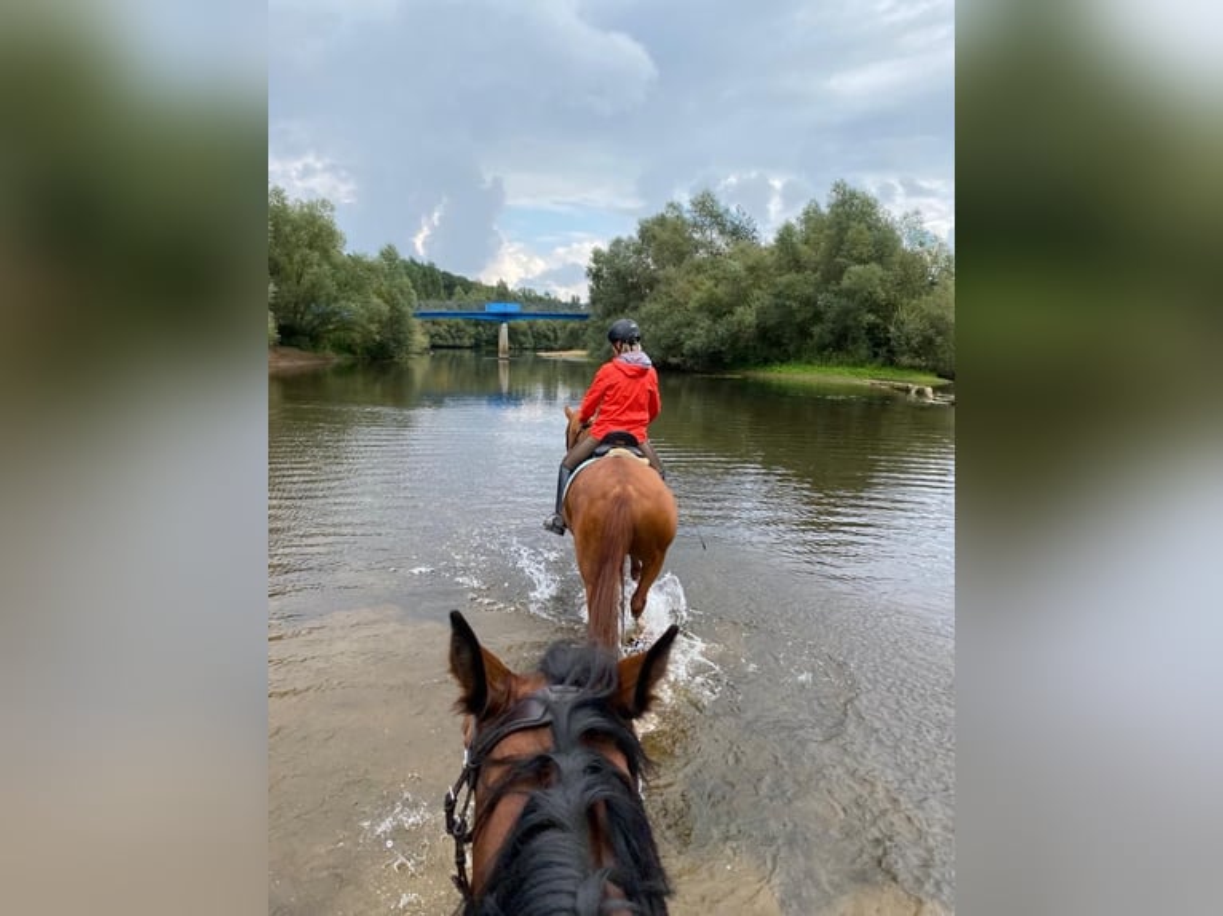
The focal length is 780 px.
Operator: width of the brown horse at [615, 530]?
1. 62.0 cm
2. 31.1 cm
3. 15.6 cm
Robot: 1
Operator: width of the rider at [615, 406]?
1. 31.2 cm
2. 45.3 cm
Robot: 2
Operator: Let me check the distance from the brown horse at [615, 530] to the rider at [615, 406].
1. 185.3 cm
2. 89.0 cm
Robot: 2
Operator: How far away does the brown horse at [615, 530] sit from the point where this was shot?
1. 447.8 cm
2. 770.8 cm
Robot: 1
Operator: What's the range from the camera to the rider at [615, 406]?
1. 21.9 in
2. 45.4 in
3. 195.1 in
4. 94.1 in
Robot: 3
